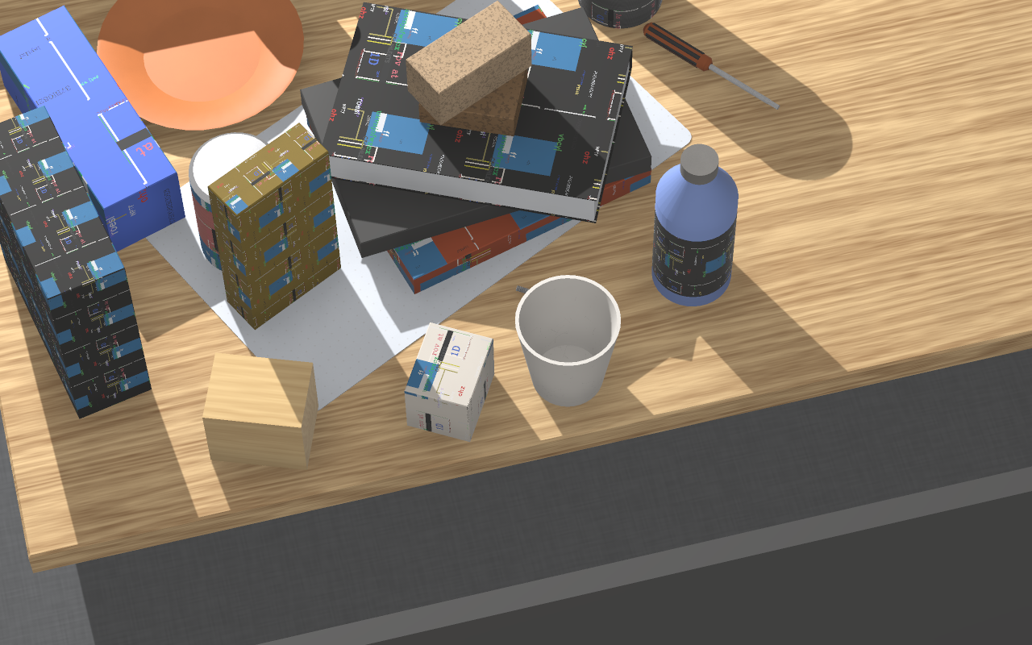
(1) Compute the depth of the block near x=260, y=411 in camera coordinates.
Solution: 2.44 meters
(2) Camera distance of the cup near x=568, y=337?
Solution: 2.54 meters
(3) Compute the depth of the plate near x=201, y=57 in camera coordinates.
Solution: 2.70 meters
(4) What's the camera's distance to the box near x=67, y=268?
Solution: 2.37 meters
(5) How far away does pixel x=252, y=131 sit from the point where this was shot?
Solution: 2.66 meters
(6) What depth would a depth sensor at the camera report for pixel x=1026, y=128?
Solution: 2.65 meters
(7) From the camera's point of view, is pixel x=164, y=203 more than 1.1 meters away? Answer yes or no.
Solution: yes
